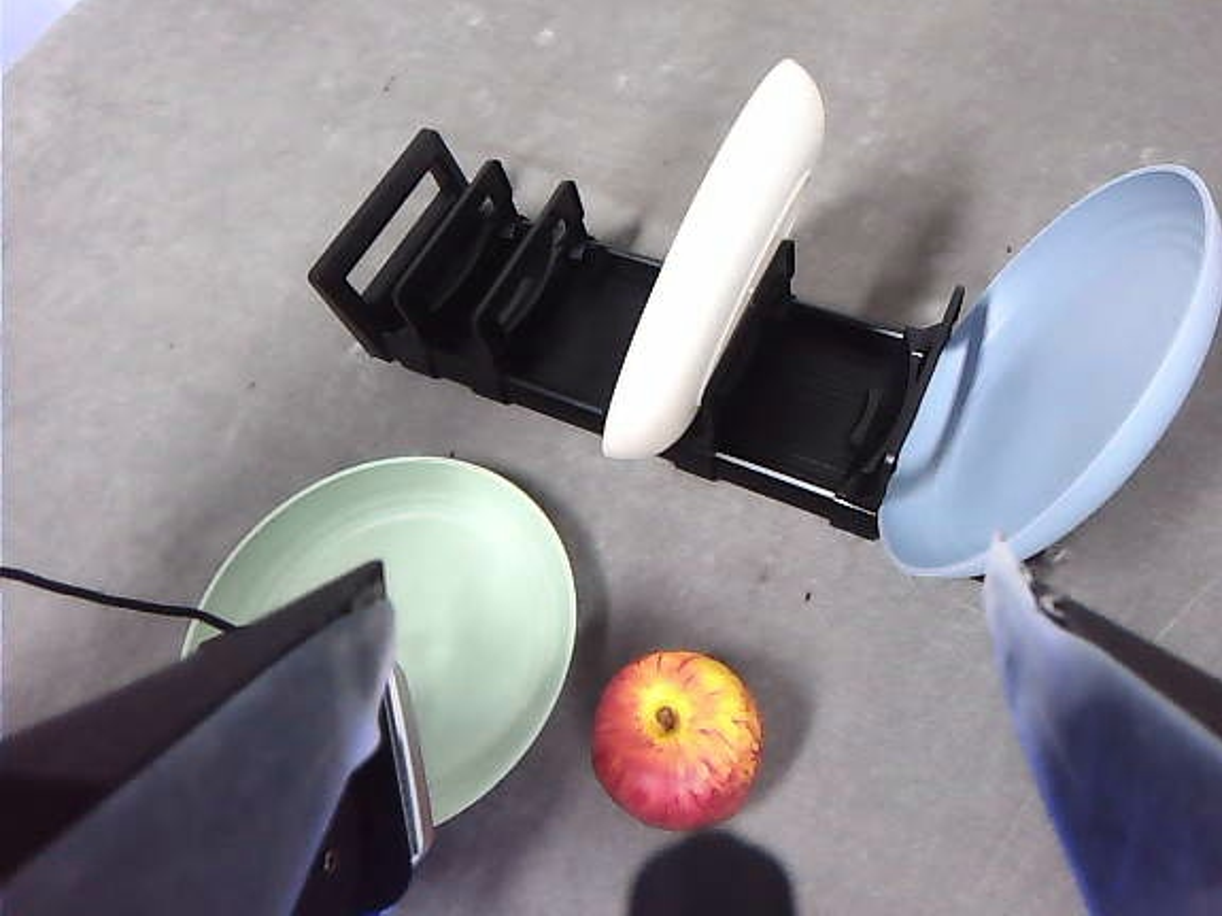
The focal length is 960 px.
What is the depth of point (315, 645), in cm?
10.5
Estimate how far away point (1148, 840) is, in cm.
9.7
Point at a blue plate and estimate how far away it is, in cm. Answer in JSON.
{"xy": [1065, 370], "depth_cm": 41.8}
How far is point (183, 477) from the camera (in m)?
0.562
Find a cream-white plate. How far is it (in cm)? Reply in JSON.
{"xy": [715, 256], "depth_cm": 35.6}
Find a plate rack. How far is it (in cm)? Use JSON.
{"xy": [557, 330], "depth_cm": 57.0}
